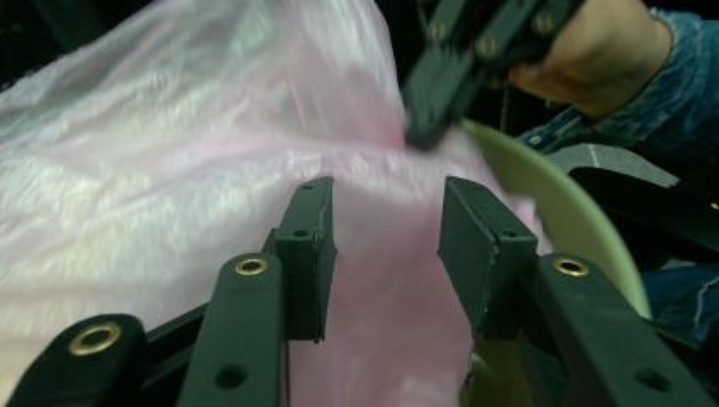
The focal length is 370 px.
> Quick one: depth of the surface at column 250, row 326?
Approx. 57 millimeters
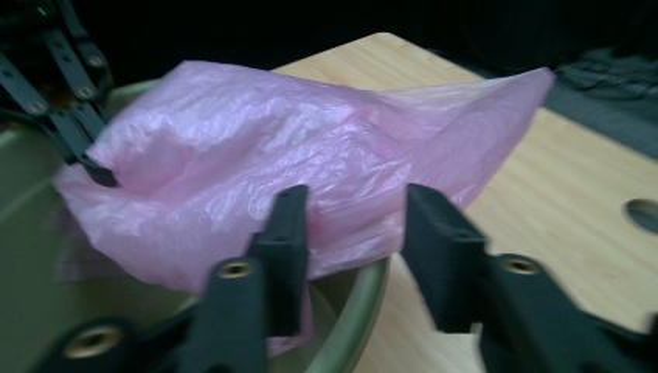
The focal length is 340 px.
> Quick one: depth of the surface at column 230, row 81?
Approx. 191 millimeters
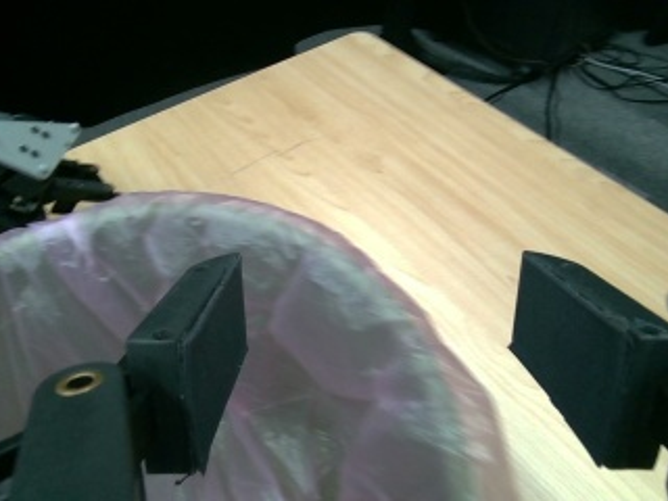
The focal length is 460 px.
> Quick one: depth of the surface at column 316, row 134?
Approx. 527 millimeters
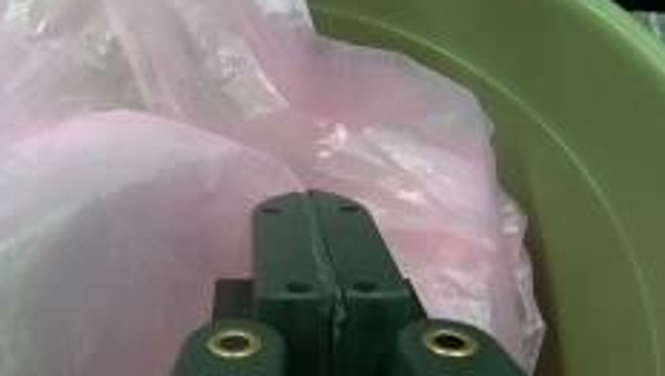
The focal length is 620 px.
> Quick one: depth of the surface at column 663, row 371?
Approx. 135 millimeters
